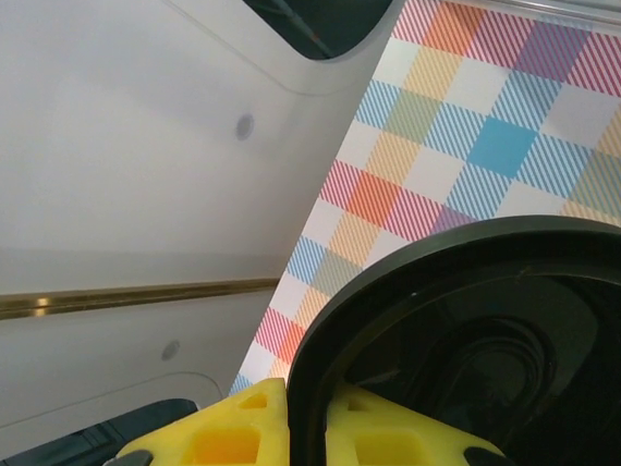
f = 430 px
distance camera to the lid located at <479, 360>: 96 millimeters.
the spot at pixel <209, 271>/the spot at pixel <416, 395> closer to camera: The spot at pixel <416, 395>.
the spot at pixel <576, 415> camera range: 100 millimeters.
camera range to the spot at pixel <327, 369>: 75 millimeters.
